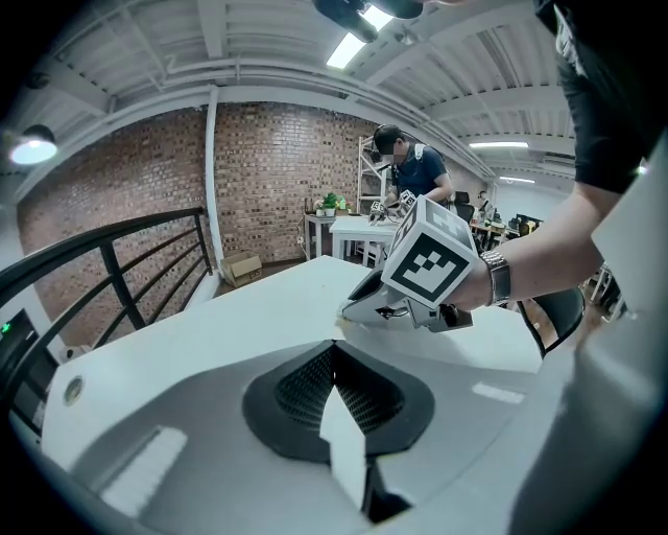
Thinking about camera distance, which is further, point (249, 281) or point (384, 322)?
point (249, 281)

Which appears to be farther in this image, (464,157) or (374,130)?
(464,157)

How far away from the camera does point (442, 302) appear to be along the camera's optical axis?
0.16 metres

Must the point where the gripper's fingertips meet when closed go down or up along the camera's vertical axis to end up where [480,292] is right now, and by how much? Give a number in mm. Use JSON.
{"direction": "up", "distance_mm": 24}

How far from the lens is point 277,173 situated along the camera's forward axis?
1.91 meters

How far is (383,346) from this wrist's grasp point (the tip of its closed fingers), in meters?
0.13

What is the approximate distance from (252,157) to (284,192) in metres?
0.65

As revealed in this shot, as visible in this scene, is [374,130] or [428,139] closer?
[374,130]

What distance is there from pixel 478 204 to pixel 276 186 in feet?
21.30

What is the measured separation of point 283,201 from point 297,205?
0.720 ft

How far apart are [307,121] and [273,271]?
7.281 feet

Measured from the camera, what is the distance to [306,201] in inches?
87.12

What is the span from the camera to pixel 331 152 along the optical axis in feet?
6.84

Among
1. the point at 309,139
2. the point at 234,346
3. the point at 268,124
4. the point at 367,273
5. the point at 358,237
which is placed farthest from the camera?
the point at 309,139

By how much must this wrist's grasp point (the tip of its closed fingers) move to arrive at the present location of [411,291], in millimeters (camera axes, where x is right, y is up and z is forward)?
(68, 28, 37)

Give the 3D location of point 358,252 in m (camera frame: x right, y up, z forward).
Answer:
(0.417, 0.231, 2.823)

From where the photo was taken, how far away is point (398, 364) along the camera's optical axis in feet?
0.58

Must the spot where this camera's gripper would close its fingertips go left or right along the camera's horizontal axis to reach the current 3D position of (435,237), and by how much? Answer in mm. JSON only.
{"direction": "right", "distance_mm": 74}

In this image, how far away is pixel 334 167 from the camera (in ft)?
7.21

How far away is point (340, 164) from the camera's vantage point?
2215 millimetres

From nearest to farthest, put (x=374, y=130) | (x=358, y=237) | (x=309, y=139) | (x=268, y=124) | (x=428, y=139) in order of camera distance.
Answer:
(x=358, y=237)
(x=268, y=124)
(x=309, y=139)
(x=374, y=130)
(x=428, y=139)

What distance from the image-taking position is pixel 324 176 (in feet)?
7.17

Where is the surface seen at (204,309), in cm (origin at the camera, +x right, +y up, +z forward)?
(-26.2, -8.9, 25.6)

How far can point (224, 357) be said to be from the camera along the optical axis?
0.17 metres

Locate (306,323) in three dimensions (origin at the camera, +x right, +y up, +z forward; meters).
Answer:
(-0.048, -0.096, 0.249)

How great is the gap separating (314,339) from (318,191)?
2.37 metres

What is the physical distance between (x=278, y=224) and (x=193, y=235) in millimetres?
1211
